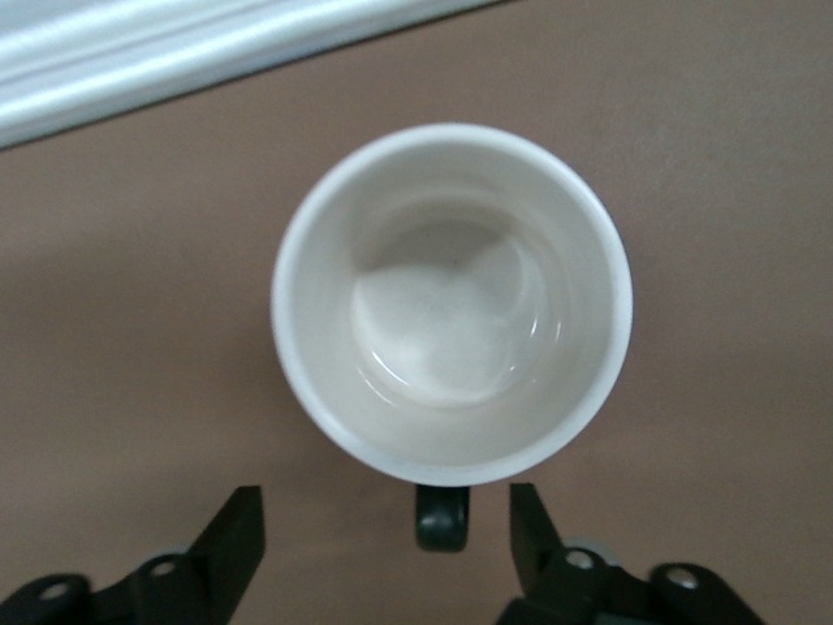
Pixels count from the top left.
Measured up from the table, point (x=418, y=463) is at 2 inches.
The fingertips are 2 inches off the table.
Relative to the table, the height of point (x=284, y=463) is 0 inches.
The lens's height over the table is 8 inches.
